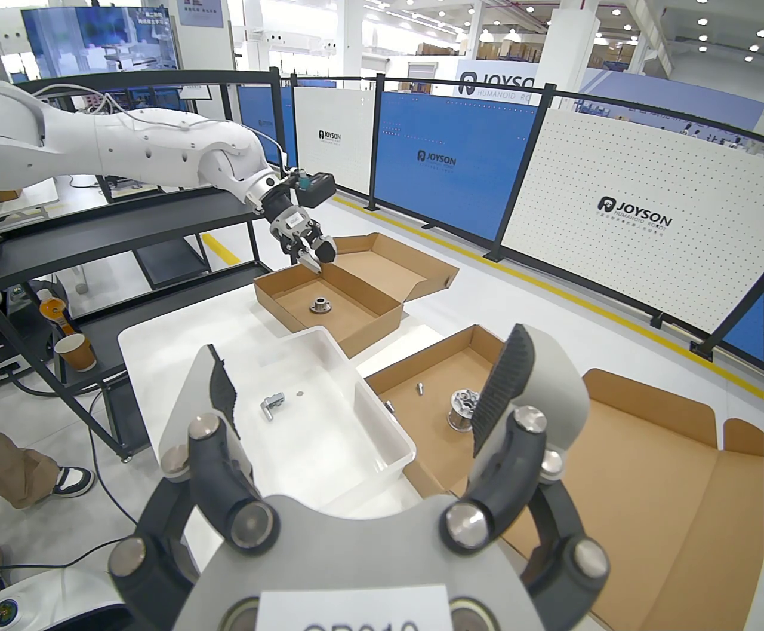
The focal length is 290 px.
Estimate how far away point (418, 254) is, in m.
0.83
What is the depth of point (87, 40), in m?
2.24
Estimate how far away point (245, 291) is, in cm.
73.3
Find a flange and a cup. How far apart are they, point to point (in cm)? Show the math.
Flange: at (322, 306), depth ≈ 68.9 cm
Cup: at (73, 351), depth ≈ 71.7 cm
Difference across the image ≈ 66.9 cm
Depth difference = 71.7 - 68.9 = 2.8 cm
Distance = sqrt(difference across the image^2 + depth difference^2) = sqrt(66.9^2 + 2.8^2) = 67.0 cm
